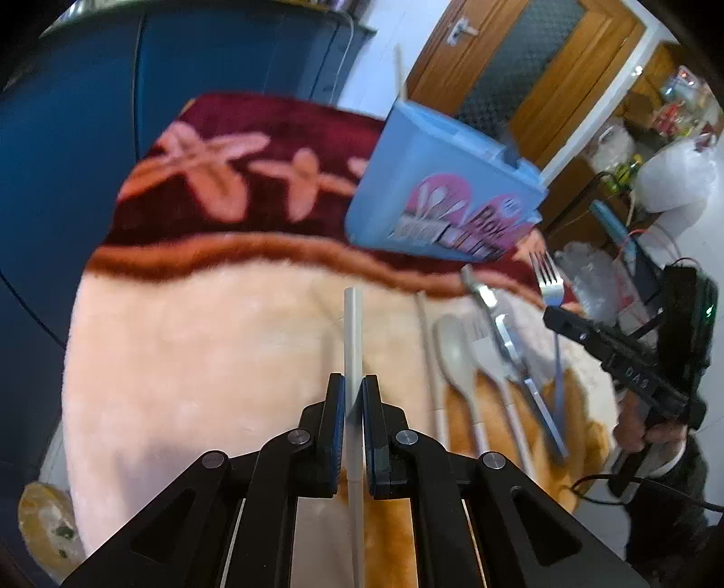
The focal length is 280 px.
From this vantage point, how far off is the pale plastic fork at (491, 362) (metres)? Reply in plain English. From the lens, the pale plastic fork at (491, 362) is about 0.195 metres away.
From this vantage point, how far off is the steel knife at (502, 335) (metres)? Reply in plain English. From the lens, the steel knife at (502, 335) is about 0.220 metres away.
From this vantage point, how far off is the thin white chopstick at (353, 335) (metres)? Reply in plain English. From the lens, the thin white chopstick at (353, 335) is about 0.127 metres away.
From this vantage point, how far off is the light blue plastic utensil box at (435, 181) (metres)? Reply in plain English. From the lens, the light blue plastic utensil box at (435, 181) is about 0.172 metres away.
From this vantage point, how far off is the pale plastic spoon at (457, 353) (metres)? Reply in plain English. From the lens, the pale plastic spoon at (457, 353) is about 0.185 metres away.
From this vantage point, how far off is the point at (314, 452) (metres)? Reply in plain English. From the lens, the point at (314, 452) is about 0.074 metres away.
